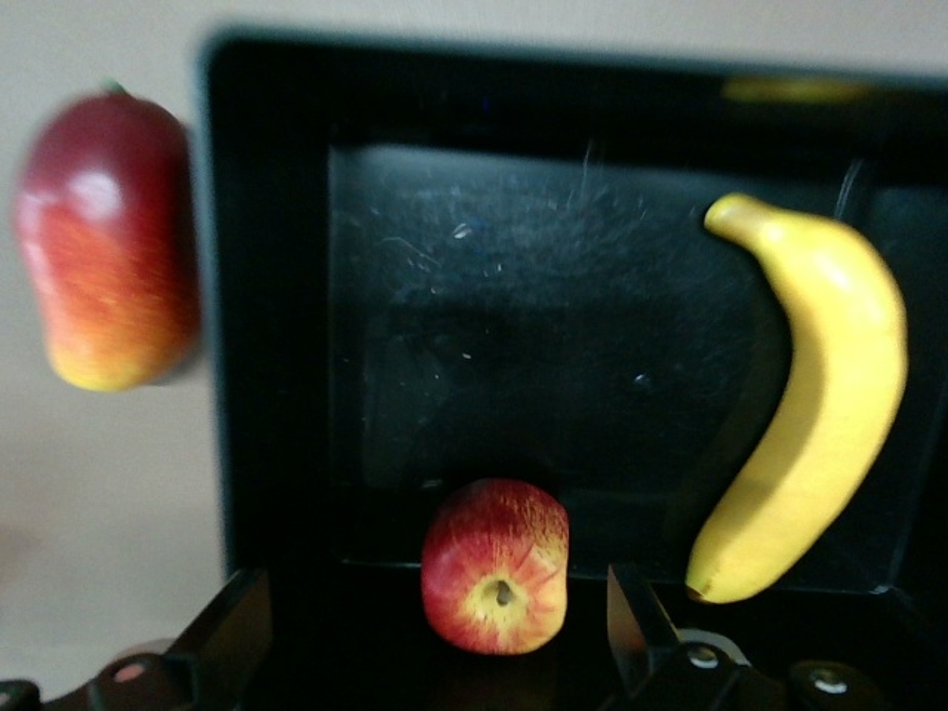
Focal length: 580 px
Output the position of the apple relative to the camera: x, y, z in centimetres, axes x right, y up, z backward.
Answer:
[0.7, -8.3, -22.9]
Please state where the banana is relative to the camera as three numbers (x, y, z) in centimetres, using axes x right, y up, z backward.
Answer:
[14.3, -1.7, -24.7]
